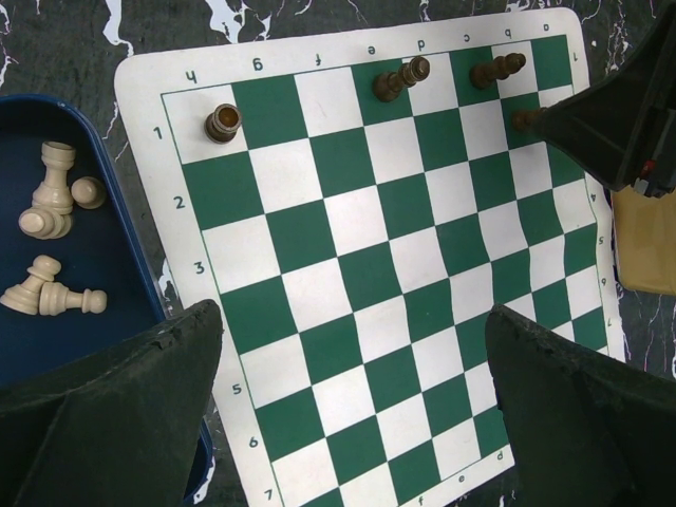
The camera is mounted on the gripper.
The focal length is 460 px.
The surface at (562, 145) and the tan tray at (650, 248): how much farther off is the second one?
0.07 m
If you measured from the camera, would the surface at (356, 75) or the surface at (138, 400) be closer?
the surface at (138, 400)
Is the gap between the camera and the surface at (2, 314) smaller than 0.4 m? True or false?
true
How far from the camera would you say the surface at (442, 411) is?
0.32 m
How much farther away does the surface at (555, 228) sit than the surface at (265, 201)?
0.08 m
